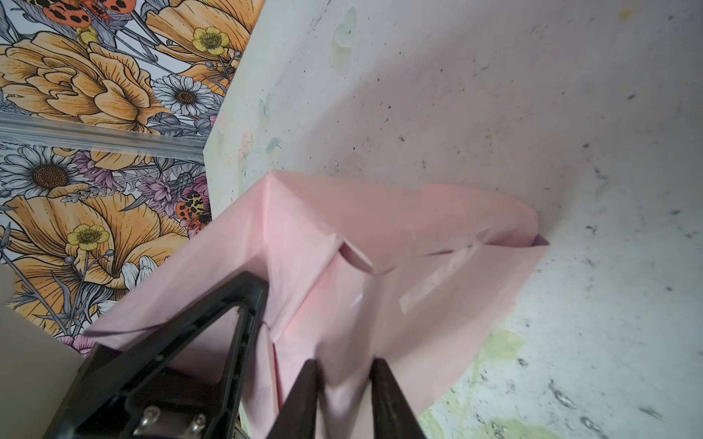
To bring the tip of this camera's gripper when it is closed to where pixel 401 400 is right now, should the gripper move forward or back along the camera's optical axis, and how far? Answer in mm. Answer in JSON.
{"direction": "back", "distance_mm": 25}

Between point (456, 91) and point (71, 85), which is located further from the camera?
point (71, 85)

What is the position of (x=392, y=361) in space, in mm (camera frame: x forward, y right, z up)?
(100, 19, -49)

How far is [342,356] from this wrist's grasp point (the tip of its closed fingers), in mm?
18

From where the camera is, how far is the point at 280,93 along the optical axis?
356mm

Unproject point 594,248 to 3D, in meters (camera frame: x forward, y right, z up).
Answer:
(0.128, 0.130, -0.008)

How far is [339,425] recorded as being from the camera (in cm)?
8.2

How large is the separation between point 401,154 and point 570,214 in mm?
119

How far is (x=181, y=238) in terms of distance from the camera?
677 millimetres

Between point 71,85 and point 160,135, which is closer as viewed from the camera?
point 71,85

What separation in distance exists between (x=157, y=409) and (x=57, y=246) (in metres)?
0.693

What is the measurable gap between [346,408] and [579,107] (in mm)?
174

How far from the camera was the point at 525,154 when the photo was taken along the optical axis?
147 mm

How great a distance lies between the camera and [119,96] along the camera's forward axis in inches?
20.77

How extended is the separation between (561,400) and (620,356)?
0.040 m

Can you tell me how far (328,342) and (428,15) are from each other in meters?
0.224

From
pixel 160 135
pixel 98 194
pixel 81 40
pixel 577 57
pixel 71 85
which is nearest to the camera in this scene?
pixel 577 57

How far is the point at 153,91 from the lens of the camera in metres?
0.535

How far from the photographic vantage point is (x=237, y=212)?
114 millimetres

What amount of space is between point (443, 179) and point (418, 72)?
0.082 metres

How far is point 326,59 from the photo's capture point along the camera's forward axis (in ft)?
0.908

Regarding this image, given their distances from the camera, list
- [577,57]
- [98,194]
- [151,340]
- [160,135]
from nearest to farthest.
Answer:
[151,340], [577,57], [98,194], [160,135]

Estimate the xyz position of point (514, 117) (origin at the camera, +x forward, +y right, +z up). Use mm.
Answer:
(150, 103, 66)

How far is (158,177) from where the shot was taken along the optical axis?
676mm

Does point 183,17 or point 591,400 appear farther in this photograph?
point 183,17

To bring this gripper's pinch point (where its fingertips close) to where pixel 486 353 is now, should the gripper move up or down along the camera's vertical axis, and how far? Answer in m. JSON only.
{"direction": "down", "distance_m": 0.028}

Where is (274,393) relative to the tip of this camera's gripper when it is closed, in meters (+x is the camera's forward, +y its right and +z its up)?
(0.020, -0.032, -0.020)
